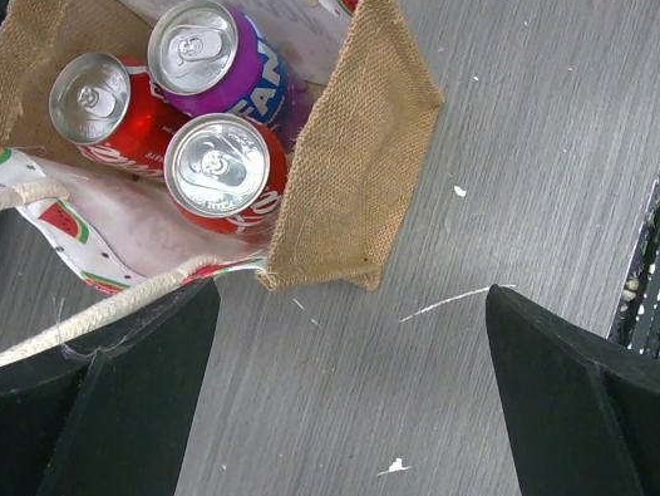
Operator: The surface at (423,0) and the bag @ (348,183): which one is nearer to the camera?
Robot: It's the bag @ (348,183).
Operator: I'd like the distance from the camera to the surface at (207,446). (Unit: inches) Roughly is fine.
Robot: 15 inches from the camera.
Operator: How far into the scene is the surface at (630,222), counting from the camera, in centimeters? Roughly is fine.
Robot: Close to 30 centimeters.
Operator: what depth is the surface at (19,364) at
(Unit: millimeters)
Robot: 85 millimeters from the camera.
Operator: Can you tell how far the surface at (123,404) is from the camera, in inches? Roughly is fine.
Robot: Roughly 4 inches from the viewpoint.
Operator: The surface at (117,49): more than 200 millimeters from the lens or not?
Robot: Yes.
